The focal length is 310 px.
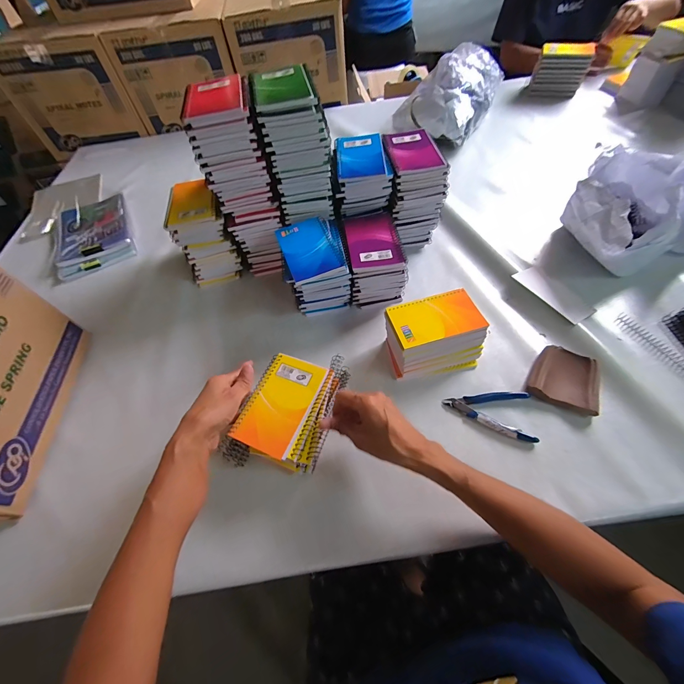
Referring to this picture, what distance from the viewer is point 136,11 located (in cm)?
97.0

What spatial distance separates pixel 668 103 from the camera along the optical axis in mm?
852

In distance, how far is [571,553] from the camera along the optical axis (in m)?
0.29

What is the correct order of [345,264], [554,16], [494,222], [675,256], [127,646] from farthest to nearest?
[554,16]
[494,222]
[675,256]
[345,264]
[127,646]

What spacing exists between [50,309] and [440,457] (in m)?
0.62

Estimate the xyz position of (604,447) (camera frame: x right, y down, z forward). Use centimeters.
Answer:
(34.9, 14.0, 41.2)

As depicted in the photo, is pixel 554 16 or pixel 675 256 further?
pixel 554 16

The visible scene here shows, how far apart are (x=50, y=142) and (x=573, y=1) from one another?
1.91 metres

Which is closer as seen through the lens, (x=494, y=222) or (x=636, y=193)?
(x=636, y=193)

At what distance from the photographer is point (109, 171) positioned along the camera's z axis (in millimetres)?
920

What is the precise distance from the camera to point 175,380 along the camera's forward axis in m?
0.52

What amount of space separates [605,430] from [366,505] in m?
0.34

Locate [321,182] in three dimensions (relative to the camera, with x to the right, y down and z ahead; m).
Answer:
(-0.034, -0.269, 0.521)

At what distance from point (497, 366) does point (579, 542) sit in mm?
246

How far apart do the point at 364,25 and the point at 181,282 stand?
2056 millimetres

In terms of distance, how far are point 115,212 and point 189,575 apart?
826mm

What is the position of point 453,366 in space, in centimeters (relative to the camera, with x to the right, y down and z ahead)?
(17.8, 3.9, 49.4)

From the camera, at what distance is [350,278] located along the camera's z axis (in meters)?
0.51

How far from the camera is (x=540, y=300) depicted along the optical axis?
1.747 ft

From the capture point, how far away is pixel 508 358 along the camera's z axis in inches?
19.31

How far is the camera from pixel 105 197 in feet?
2.74

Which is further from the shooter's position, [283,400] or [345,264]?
[345,264]

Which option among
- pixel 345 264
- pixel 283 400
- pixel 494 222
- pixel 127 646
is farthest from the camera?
pixel 494 222
